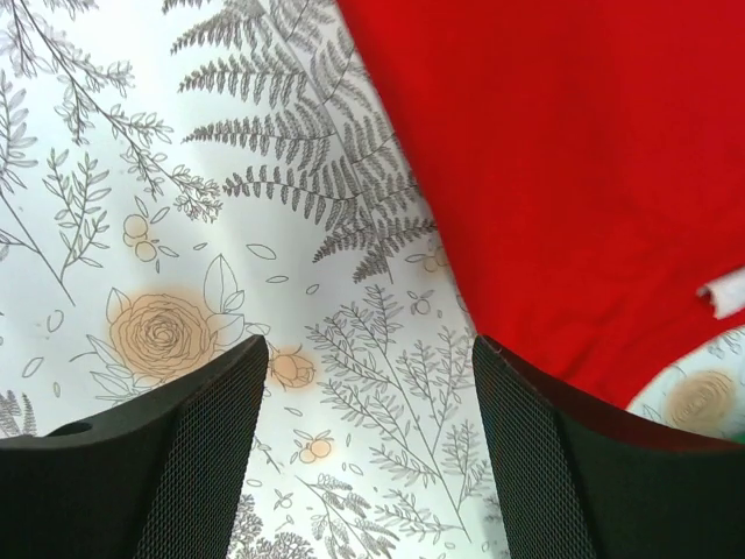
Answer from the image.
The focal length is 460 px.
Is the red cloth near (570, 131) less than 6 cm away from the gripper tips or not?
No
